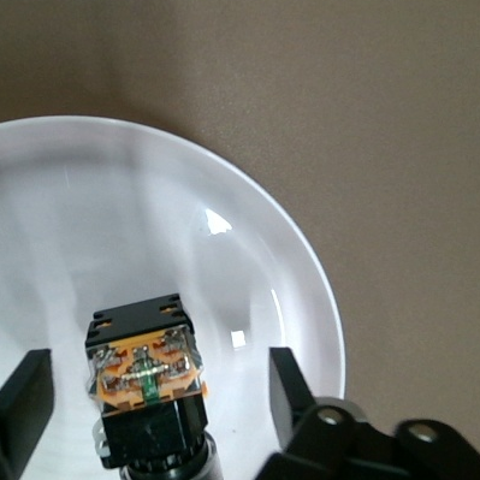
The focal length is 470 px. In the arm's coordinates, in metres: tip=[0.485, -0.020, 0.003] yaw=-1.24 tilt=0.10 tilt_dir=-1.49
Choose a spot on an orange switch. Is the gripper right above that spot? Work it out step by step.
Orange switch: at (146, 375)
Going straight down, the gripper lands at: (159, 365)
Offset right in the image: about -0.005 m
Offset up in the image: about 0.006 m, after correcting for the viewing angle (in raw pixels, the point is below the landing spot)
Image right, in the arm's axes = (cos(yaw), sin(yaw)) = (cos(-1.24), sin(-1.24)) = (0.325, -0.946)
Image up, in the arm's axes = (-sin(yaw), cos(yaw)) = (0.946, 0.325)
Move = offset right * image right + offset up * image up = -0.005 * (0.325, -0.946) + 0.006 * (0.946, 0.325) = (0.004, 0.007) m
Target = tip + move = (0.485, -0.020) + (0.004, 0.007) = (0.489, -0.013) m
Length of the move = sqrt(0.004^2 + 0.007^2) = 0.008 m
Lined up (within 0.02 m)? 0.008 < 0.02, so yes
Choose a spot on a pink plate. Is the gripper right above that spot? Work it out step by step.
Pink plate: at (45, 218)
Going straight down, the gripper lands at: (159, 365)
Offset right in the image: about -0.038 m
Offset up in the image: about 0.052 m
Image right, in the arm's axes = (cos(yaw), sin(yaw)) = (cos(-1.24), sin(-1.24)) = (0.325, -0.946)
Image up, in the arm's axes = (-sin(yaw), cos(yaw)) = (0.946, 0.325)
Move = offset right * image right + offset up * image up = -0.038 * (0.325, -0.946) + 0.052 * (0.946, 0.325) = (0.037, 0.053) m
Target = tip + move = (0.485, -0.020) + (0.037, 0.053) = (0.522, 0.033) m
Length of the move = sqrt(0.037^2 + 0.053^2) = 0.065 m
Lined up (within 0.02 m)? 0.065 >= 0.02, so no
